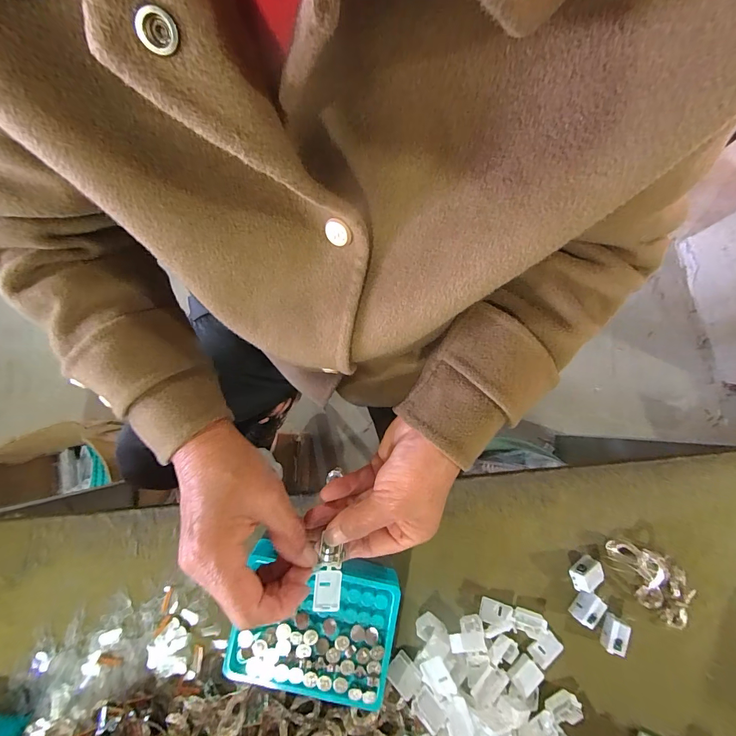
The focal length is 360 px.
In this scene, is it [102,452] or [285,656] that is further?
[102,452]

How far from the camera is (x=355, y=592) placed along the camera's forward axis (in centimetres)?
30.2

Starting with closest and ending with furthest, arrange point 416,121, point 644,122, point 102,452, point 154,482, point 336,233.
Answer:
point 644,122, point 416,121, point 336,233, point 154,482, point 102,452

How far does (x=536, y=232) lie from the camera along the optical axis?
0.164 metres

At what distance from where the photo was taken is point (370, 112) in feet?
0.513

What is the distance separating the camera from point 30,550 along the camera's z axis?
13.23 inches

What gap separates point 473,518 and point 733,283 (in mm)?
1067

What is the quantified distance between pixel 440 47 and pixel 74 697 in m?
0.520

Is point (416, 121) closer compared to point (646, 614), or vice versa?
point (416, 121)

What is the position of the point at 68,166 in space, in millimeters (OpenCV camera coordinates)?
(-128, -86, 154)

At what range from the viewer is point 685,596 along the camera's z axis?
1.013ft

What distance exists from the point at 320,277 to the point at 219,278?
0.058 m

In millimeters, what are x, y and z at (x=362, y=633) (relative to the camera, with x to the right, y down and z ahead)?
(-4, 215, 293)

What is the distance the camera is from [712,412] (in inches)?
39.65

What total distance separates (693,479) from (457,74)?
0.398 meters

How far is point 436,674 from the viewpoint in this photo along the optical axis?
0.291 m

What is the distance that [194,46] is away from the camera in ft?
0.356

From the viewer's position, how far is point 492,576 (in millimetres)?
329

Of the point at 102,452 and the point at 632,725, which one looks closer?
the point at 632,725

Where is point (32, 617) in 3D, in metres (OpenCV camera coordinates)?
(-0.303, 0.225, 0.326)

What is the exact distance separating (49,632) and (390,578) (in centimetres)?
30.9

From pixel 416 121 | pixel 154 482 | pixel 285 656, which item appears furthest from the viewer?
pixel 154 482

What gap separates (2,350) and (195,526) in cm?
146.1
